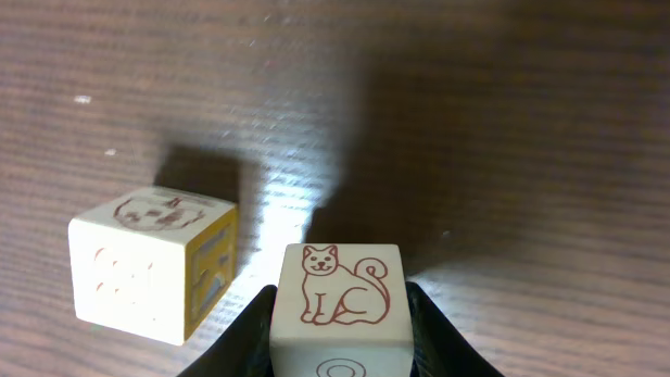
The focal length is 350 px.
Question: How far back from the lens is pixel (x=408, y=274)? Report lengths in m.
Answer: roughly 0.105 metres

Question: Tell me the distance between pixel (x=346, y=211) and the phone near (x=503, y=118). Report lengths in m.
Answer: can't see any phone

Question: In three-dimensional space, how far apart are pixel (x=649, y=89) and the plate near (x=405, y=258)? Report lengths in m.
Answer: not in view

